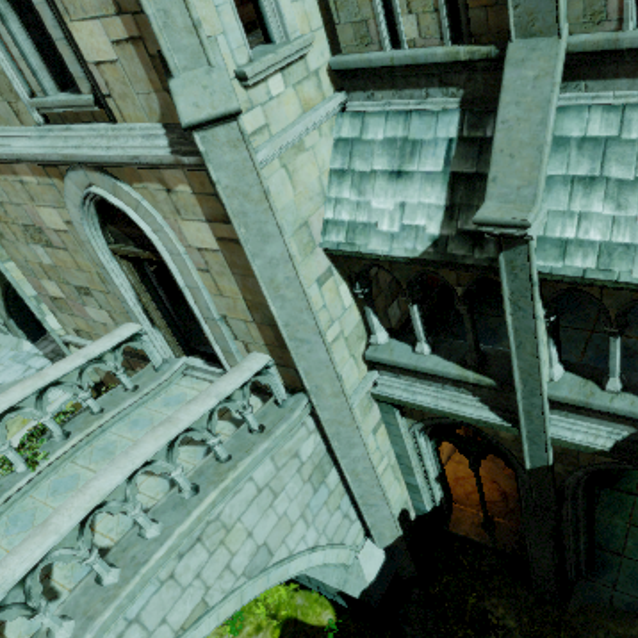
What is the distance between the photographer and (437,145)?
7766 mm

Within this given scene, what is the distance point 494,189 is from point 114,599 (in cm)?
665

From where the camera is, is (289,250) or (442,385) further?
(442,385)

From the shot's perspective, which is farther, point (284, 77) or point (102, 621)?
point (284, 77)

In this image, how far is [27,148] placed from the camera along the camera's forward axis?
374 inches

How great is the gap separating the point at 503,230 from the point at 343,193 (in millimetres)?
3056

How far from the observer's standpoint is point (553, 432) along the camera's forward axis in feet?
28.6

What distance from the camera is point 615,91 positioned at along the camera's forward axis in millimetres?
6365

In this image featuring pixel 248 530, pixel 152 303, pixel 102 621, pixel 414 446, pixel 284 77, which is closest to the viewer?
pixel 102 621

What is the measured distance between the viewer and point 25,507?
9.52 metres

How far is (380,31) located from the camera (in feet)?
25.2

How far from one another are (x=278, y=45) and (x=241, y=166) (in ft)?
6.45

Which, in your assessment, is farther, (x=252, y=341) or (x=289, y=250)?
(x=252, y=341)

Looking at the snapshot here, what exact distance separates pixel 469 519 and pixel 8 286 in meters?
17.3

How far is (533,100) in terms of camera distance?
6345 mm

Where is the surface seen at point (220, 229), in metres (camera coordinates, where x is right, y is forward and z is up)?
(-1.28, 8.08, 1.24)

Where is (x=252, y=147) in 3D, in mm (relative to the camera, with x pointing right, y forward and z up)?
(-736, 6947, 2055)

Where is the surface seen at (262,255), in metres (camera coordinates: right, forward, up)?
(-0.68, 7.79, 0.85)

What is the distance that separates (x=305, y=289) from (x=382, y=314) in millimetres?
3031

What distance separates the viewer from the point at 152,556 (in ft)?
25.0

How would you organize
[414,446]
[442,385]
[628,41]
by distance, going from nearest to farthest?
1. [628,41]
2. [442,385]
3. [414,446]

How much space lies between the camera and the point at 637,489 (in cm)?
1282

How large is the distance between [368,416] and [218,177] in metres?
5.68
